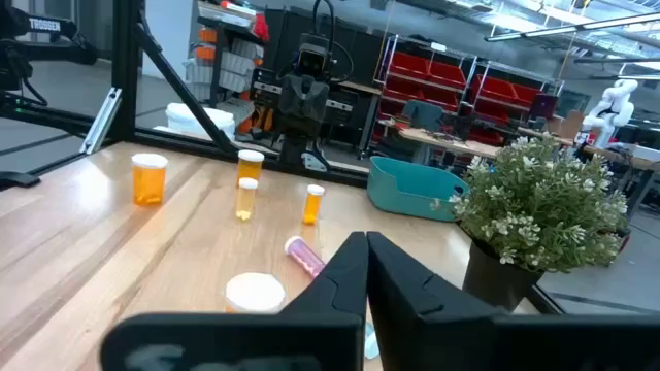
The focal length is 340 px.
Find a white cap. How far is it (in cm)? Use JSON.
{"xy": [253, 290], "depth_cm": 25.9}
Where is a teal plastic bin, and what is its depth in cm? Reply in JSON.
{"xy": [418, 197], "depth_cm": 64.9}
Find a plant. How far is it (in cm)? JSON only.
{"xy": [537, 209], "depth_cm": 34.8}
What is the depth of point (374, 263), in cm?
8.5
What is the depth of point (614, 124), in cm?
282.2
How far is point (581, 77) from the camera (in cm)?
455.2
